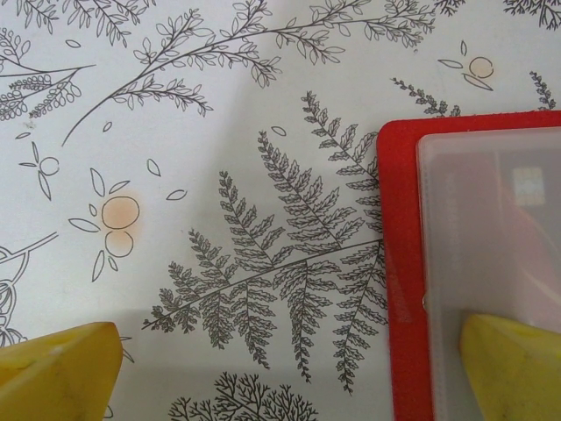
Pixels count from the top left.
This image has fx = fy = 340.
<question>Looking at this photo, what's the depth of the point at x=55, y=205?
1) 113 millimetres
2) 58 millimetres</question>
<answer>1) 113 millimetres</answer>
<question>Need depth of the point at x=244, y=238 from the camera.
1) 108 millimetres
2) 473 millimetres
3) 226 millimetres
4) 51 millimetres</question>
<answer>1) 108 millimetres</answer>
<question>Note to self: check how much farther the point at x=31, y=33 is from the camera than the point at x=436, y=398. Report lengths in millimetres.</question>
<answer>22 millimetres</answer>
